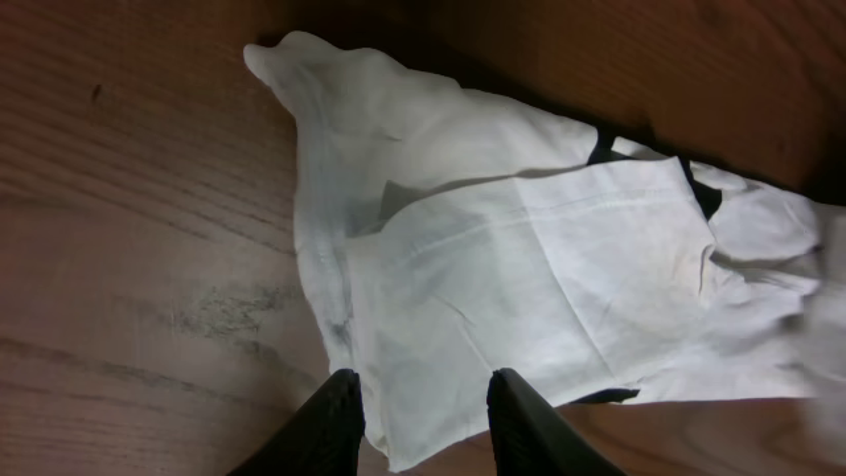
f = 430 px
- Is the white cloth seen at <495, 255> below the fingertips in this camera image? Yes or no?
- no
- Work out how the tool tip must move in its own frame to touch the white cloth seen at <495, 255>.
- right: 0.033 metres, down: 0.026 metres, forward: 0.110 metres
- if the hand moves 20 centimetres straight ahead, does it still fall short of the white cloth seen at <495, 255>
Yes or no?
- no
